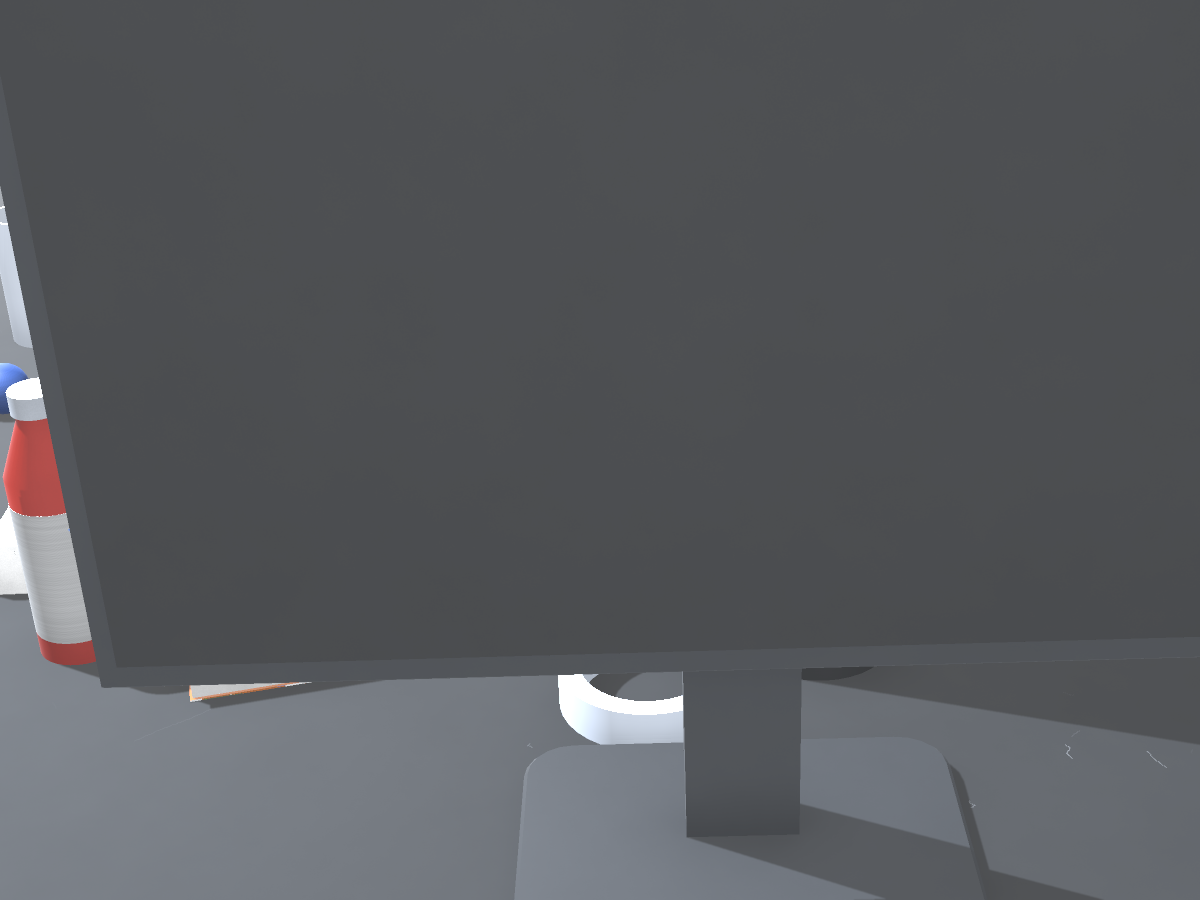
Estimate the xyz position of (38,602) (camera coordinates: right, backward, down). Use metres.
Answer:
(-0.327, -1.015, 0.089)

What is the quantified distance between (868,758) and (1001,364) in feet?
0.867

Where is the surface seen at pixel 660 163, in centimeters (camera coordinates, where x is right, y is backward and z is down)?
(2.4, -68.9, -11.3)

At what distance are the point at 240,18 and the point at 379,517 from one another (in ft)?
0.725

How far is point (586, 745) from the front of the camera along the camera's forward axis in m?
0.921

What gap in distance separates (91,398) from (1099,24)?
17.14 inches

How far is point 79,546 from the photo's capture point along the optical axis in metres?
0.770

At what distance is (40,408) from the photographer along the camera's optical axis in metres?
0.968

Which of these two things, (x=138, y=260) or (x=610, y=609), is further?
(x=610, y=609)

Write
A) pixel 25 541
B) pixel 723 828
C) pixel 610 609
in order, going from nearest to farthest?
1. pixel 610 609
2. pixel 723 828
3. pixel 25 541

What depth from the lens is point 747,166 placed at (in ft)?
2.260

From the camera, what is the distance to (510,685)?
992mm

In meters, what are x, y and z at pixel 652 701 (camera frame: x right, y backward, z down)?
(0.028, -0.931, 0.134)

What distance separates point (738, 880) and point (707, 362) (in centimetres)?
25.9

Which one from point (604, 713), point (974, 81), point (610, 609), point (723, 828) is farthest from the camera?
point (604, 713)

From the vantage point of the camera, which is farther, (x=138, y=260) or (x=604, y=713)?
(x=604, y=713)

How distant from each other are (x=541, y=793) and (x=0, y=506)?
1.726 ft

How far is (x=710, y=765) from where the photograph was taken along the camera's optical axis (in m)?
0.832

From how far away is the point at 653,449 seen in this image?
745mm

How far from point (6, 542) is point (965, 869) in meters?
0.625

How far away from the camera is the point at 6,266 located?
1.442 metres

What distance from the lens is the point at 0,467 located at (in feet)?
4.164
